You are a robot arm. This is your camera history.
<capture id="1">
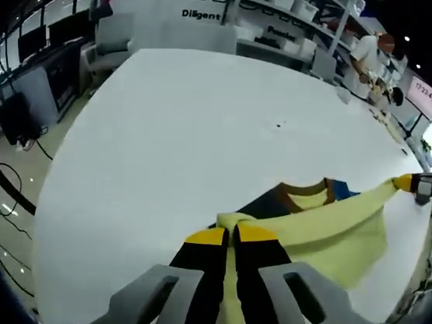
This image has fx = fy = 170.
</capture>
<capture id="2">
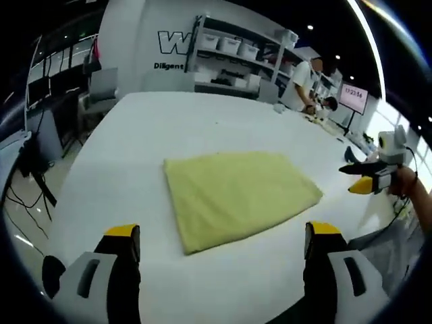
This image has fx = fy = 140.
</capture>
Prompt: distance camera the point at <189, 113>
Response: ~58.5 centimeters

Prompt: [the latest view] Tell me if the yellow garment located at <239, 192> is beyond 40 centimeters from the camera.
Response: no

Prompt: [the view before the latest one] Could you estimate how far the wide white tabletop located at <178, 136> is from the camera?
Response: ~28.7 centimeters

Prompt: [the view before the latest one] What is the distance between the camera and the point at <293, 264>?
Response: ~6.0 centimeters

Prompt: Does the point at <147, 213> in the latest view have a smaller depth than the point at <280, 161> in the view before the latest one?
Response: yes

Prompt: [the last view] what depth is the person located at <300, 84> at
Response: ~125.6 centimeters

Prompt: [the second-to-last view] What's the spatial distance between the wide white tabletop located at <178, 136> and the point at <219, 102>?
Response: ~15.8 centimeters

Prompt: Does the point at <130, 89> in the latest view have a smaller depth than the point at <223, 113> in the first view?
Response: no

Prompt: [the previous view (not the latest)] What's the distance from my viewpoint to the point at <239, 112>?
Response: ~36.8 centimeters

